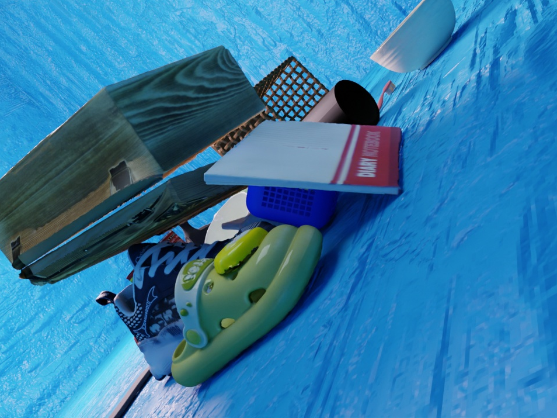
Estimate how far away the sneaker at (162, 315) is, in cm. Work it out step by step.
Edge pixels: (227, 238), (162, 379)
Actual size parallel to the image plane ~ 16.5 cm
Size in the image = sqrt((227 - 162)**2 + (379 - 238)**2) = 155 px
Focal length ~ 540 px
Depth = focal length * actual size / size in the image = 540 * 16.5 / 155 = 57.5 cm
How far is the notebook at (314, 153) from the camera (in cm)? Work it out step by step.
Edge pixels: (203, 175), (400, 186)
Actual size parallel to the image plane ~ 18.3 cm
Size in the image = sqrt((400 - 203)**2 + (186 - 175)**2) = 197 px
Depth = focal length * actual size / size in the image = 540 * 18.3 / 197 = 50.2 cm
